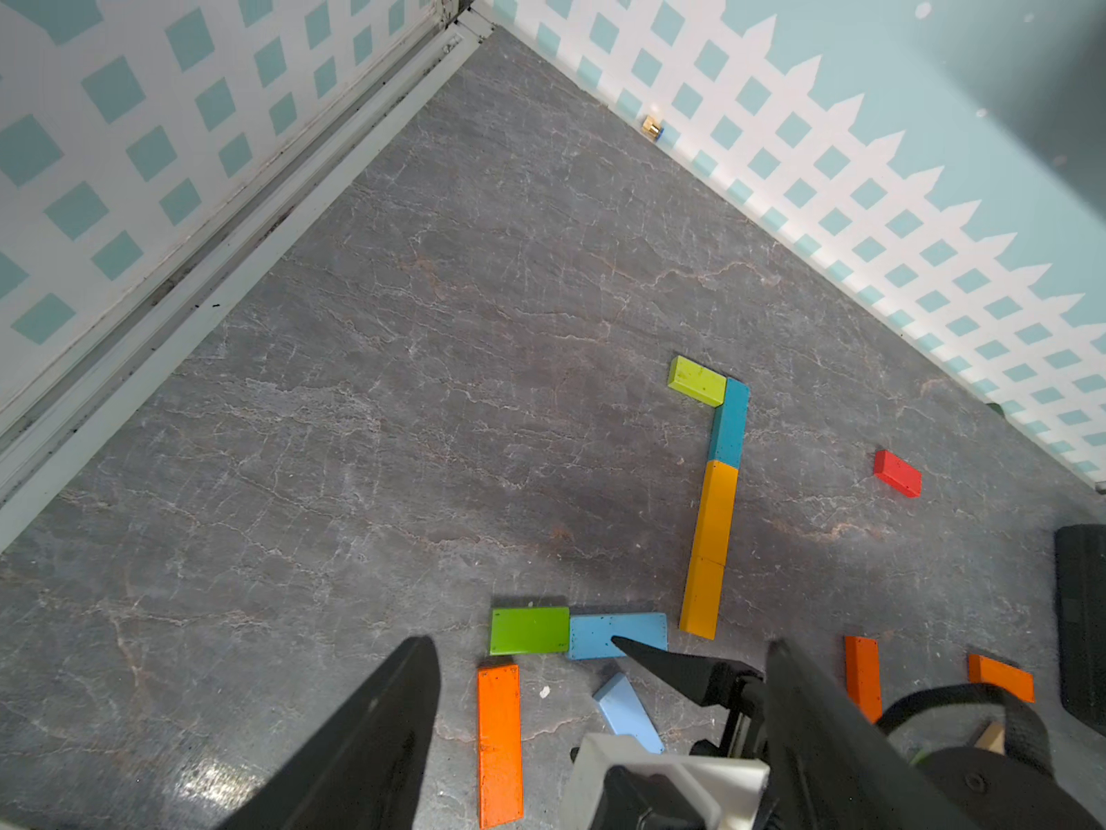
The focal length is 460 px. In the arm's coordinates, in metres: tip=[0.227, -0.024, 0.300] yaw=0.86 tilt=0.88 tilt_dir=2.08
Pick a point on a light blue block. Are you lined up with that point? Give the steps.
Light blue block: at (594, 629)
Where the gripper would land, going straight down: (451, 603)
Error right in the image ≈ 0.112 m
Error up in the image ≈ -0.020 m
Image right, in the arm's axes = (cos(yaw), sin(yaw)) = (cos(0.86), sin(0.86)) = (0.652, 0.758)
Image up, in the arm's axes = (-sin(yaw), cos(yaw)) = (-0.758, 0.652)
Move = error right × image right + error up × image up = 0.112 × (0.652, 0.758) + (-0.020) × (-0.758, 0.652) = (0.088, 0.072) m
Target = tip + move = (0.227, -0.024) + (0.088, 0.072) = (0.315, 0.048) m
Distance to move = √(0.088² + 0.072²) = 0.114 m
Lined up (within 0.02 m)? 0.114 ≥ 0.02, so no
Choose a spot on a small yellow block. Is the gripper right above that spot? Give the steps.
Small yellow block: at (695, 378)
Where the gripper would land, going straight down: (451, 603)
Error right in the image ≈ 0.222 m
Error up in the image ≈ 0.198 m
Image right, in the arm's axes = (cos(yaw), sin(yaw)) = (cos(0.86), sin(0.86)) = (0.652, 0.758)
Image up, in the arm's axes = (-sin(yaw), cos(yaw)) = (-0.758, 0.652)
Move = error right × image right + error up × image up = 0.222 × (0.652, 0.758) + 0.198 × (-0.758, 0.652) = (-0.005, 0.297) m
Target = tip + move = (0.227, -0.024) + (-0.005, 0.297) = (0.222, 0.273) m
Distance to move = √((-0.005)² + 0.297²) = 0.297 m
Lined up (within 0.02 m)? 0.297 ≥ 0.02, so no
